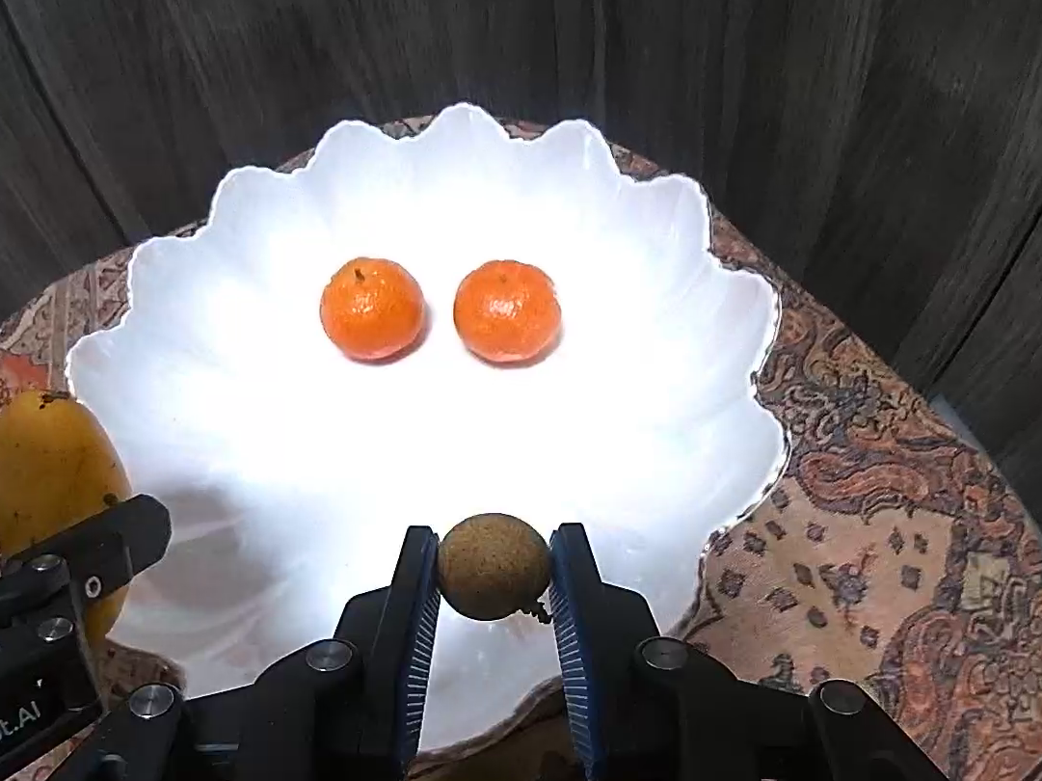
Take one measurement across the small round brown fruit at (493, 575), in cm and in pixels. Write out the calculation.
Actual size ≈ 2.1 cm
Edges: (493, 513), (494, 620)
Apparent size = √((494 − 493)² + (620 − 513)²) = 107 px
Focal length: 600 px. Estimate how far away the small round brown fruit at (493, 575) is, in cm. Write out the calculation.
Depth = focal length × actual size ÷ apparent size = 600 × 2.1 ÷ 107 = 11.8 cm
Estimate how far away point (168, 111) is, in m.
0.36
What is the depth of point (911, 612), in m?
0.18
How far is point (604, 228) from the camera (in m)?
0.26
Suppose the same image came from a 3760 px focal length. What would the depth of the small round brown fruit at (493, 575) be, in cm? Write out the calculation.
Depth = focal length × actual size ÷ apparent size = 3760 × 2.1 ÷ 107 = 73.8 cm
